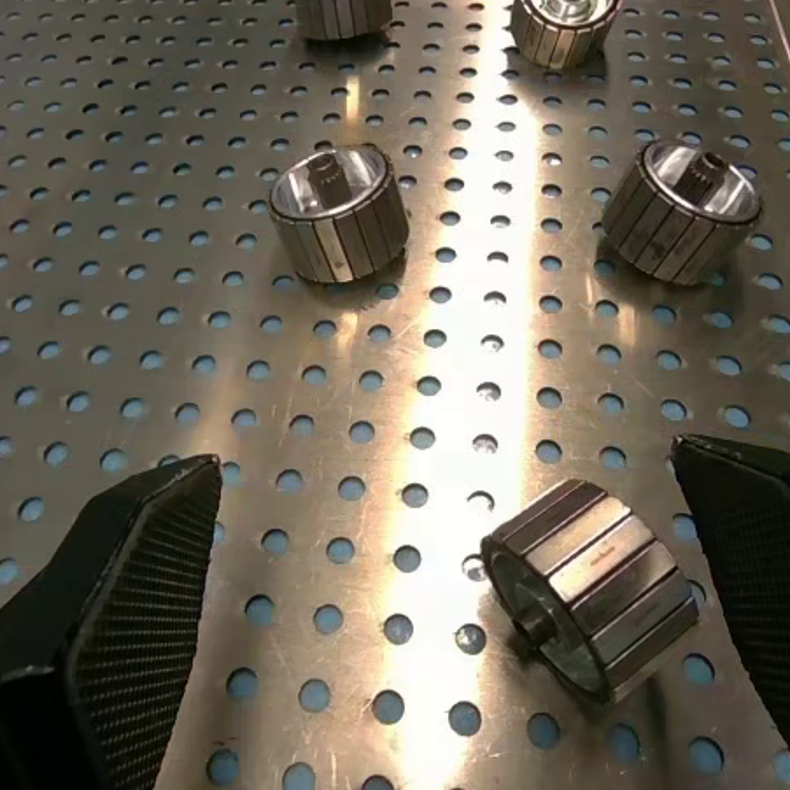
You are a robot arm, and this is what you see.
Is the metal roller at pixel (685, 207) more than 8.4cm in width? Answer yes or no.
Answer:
No.
